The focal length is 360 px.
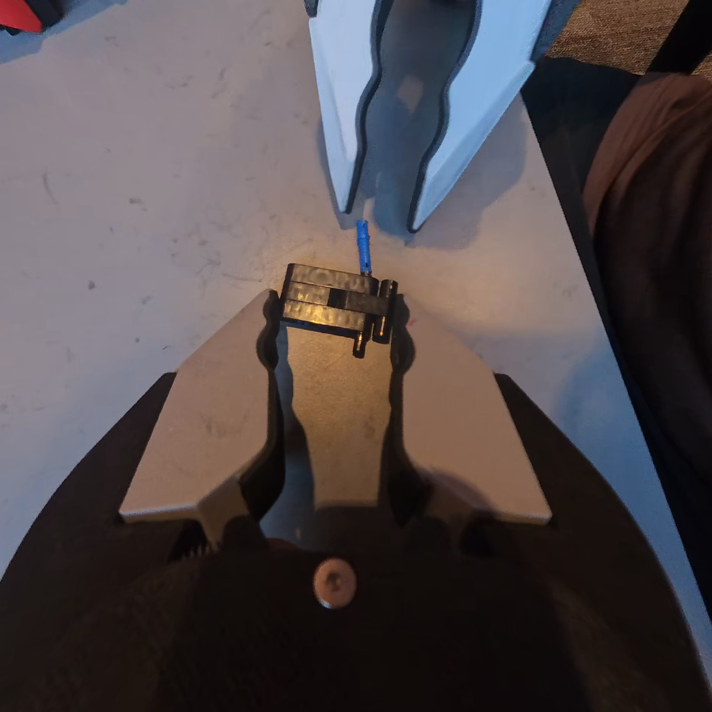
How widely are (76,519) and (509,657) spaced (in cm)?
6.7

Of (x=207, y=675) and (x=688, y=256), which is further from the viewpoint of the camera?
(x=688, y=256)

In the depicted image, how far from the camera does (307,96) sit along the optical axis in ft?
0.554

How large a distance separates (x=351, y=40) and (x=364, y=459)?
0.147 metres

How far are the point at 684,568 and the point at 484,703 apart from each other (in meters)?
0.149

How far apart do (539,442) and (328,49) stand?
13.3 cm

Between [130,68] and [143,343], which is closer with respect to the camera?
[143,343]

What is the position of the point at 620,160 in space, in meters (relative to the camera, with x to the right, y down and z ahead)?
(0.198, -0.148, 0.272)

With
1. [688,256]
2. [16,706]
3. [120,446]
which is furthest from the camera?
[688,256]

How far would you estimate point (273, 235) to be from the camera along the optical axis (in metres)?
0.156

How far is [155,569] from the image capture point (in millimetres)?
56

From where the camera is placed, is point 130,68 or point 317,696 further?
point 130,68

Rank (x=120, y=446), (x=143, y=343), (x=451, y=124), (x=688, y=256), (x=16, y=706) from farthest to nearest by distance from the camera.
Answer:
(x=688, y=256)
(x=143, y=343)
(x=451, y=124)
(x=120, y=446)
(x=16, y=706)

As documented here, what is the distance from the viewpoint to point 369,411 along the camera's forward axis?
0.481ft

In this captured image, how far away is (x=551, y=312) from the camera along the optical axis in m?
0.158

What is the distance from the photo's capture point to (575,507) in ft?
0.220

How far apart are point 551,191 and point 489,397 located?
13.2 centimetres

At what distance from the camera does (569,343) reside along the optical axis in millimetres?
156

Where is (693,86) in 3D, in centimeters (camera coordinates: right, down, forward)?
(25.7, -20.7, 27.5)

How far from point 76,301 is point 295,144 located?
0.394 feet

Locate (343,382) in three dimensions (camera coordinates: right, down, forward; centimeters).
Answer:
(-0.6, 1.0, 14.8)

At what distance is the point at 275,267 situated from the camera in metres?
0.154

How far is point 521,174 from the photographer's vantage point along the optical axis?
6.62 inches
